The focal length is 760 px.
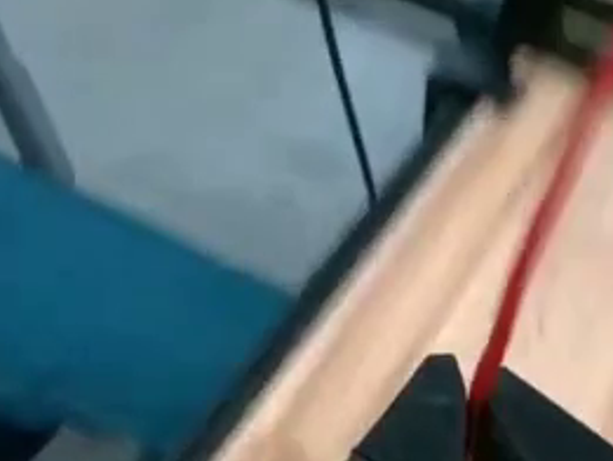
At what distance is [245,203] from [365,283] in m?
1.04

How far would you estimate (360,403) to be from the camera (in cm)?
34.9

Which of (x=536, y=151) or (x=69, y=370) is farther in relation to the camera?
(x=69, y=370)

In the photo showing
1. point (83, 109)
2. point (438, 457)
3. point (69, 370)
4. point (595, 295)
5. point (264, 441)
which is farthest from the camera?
point (83, 109)

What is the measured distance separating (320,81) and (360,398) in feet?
4.32

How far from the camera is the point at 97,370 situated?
1.706ft

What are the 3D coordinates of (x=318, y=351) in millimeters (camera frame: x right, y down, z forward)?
(7, 59, 368)

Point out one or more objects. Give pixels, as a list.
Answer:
- red cord (492, 344)

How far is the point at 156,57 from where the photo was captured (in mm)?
1679

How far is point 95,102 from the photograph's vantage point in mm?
1605

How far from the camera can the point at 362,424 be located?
0.34m

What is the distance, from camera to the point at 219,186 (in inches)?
56.82

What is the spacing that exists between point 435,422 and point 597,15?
0.48 m

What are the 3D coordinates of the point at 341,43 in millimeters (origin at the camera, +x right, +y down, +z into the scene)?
(82, -406, 1680)

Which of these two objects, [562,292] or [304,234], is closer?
[562,292]

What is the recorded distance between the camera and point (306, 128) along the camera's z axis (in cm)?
152.8

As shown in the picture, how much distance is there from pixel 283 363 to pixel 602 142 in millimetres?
236

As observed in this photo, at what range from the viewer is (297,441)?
0.34 m
